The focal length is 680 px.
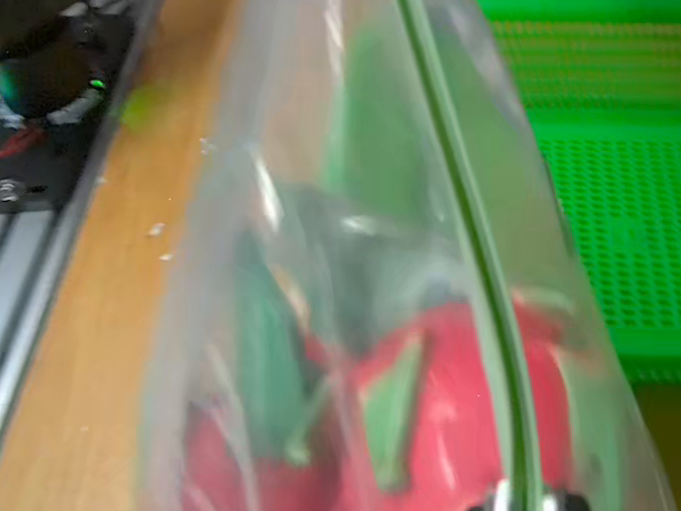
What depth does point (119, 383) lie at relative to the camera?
1.498ft

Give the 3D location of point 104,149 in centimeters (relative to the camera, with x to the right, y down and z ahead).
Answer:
(-17.2, -8.0, 57.2)

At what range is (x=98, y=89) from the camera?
592 mm

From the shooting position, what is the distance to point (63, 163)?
0.552 meters

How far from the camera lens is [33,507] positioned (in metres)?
0.425

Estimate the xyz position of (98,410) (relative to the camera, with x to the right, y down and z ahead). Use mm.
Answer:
(-130, 78, 449)

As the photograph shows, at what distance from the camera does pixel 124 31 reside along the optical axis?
633 millimetres

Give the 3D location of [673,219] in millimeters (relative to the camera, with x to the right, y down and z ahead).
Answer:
(233, -21, 438)

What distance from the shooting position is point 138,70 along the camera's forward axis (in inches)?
24.42

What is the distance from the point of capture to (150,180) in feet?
1.794

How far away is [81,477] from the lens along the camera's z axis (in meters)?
0.429

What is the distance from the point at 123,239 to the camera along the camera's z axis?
0.518m
